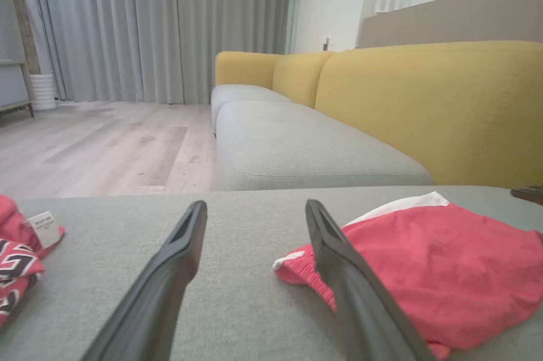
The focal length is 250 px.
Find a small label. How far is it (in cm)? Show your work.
Location: (43, 222)
Edge pixels: (38, 215), (53, 243)
Size in pixels = √((53 - 38)² + (243 - 215)²) = 32 px
Real size ≈ 3.3 cm
Depth = focal length · real size / size in pixels = 250 · 3.3 / 32 = 25.8 cm
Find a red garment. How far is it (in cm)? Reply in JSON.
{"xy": [460, 265], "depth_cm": 21.6}
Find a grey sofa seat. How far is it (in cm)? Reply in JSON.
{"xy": [287, 148], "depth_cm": 67.1}
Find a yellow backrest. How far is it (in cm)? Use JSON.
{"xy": [472, 104], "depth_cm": 60.7}
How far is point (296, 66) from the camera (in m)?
1.89
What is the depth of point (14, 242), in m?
0.20
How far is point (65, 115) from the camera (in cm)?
241.9
